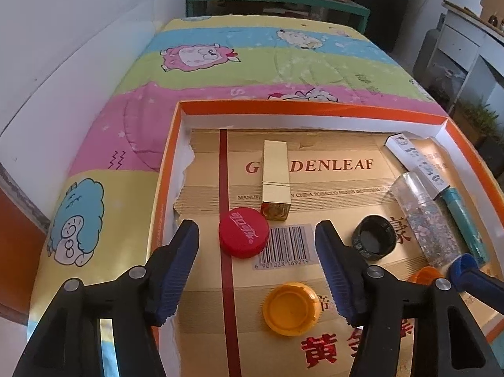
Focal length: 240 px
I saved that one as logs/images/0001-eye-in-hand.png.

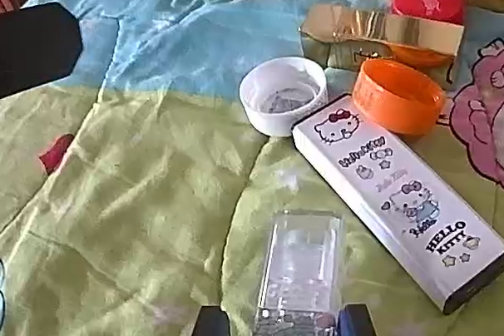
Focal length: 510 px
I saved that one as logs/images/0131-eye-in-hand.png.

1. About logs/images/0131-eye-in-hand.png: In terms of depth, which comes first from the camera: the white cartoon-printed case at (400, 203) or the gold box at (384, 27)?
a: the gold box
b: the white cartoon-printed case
b
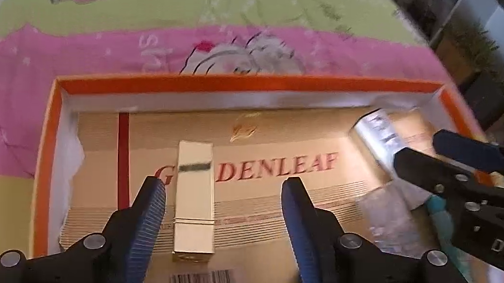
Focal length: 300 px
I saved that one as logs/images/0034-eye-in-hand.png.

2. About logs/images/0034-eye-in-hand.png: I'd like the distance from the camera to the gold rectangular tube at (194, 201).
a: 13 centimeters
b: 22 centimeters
a
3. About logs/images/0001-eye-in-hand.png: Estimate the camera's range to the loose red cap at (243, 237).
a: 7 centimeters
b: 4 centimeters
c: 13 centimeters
c
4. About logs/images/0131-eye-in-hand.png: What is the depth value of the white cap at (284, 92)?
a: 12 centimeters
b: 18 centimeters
b
